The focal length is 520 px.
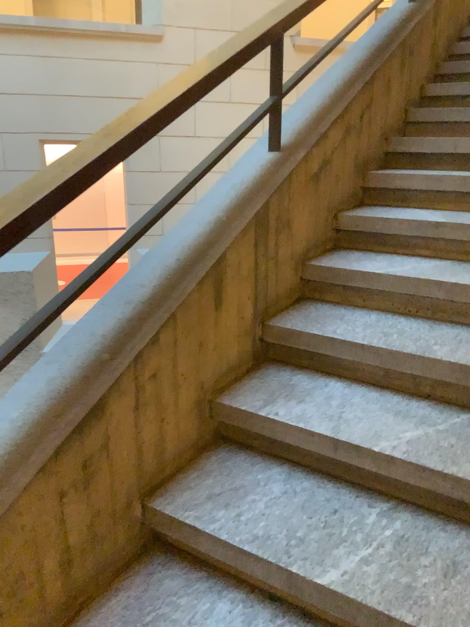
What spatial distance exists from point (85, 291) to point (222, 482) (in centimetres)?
63

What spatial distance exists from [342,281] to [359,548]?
101cm

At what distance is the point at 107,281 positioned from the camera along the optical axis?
4.52 feet

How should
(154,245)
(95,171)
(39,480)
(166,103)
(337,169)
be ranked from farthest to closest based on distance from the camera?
(337,169), (154,245), (166,103), (95,171), (39,480)

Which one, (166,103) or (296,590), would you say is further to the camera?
(166,103)

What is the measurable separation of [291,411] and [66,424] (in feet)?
2.14

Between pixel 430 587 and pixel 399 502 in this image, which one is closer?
pixel 430 587

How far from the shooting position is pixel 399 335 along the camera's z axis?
1.67m

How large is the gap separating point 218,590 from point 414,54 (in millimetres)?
2824

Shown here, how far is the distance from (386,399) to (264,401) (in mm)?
375

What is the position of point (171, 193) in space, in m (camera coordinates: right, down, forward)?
(-0.18, -0.33, 1.49)

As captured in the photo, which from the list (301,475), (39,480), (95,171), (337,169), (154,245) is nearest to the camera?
(39,480)

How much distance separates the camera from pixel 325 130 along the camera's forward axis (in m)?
2.07

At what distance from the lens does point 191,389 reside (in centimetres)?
150

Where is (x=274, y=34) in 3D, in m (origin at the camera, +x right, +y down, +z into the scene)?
(0.13, -0.89, 1.71)

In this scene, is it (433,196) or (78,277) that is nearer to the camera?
(78,277)

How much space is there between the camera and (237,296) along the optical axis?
1.65 meters

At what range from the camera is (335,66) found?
242cm

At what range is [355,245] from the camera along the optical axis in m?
2.19

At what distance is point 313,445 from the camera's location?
1426mm

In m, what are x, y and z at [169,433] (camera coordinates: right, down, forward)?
(-0.18, 0.35, 1.43)

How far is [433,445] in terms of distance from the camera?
52.2 inches

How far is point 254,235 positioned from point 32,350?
2.63 feet
